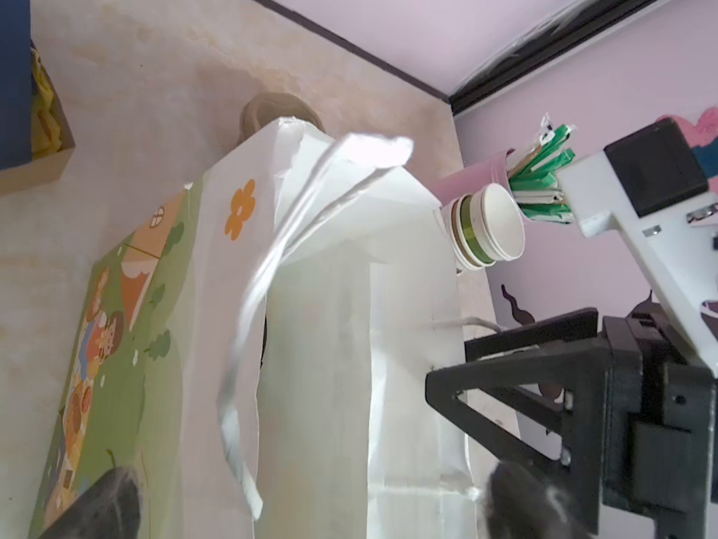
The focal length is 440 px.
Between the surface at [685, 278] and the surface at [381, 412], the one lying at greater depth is the surface at [381, 412].
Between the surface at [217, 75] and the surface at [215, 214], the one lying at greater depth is the surface at [217, 75].
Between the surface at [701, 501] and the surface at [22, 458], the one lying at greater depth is the surface at [22, 458].
